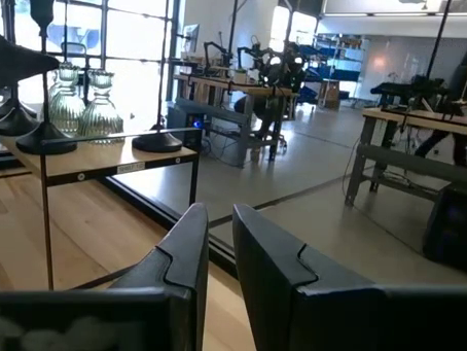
Can you tell which is nearer the fingertips, the short black holder at (x=30, y=145) or the black candle stick holder at (x=16, y=124)?
=> The short black holder, it's closer.
